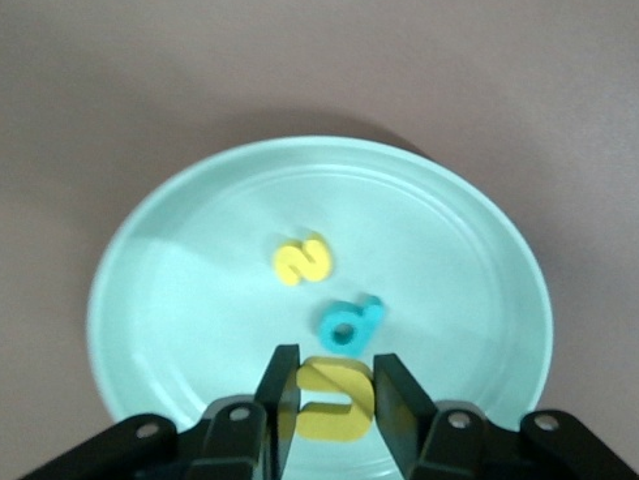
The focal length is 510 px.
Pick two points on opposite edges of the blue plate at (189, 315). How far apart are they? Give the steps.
True size ≈ 18.3 cm
Edge pixels: (92, 284), (542, 281)
Size in pixels = √((542 − 92)² + (284 − 281)²) = 450 px
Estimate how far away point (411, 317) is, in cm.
23.7
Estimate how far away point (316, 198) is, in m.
0.22
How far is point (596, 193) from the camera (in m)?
0.23
